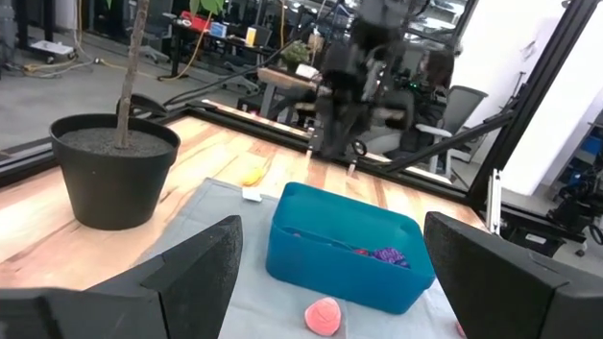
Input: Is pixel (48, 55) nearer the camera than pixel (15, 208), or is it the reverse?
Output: Pixel (15, 208)
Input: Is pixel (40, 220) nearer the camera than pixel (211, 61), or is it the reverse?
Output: Pixel (40, 220)
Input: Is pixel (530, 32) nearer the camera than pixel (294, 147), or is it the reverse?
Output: Pixel (294, 147)
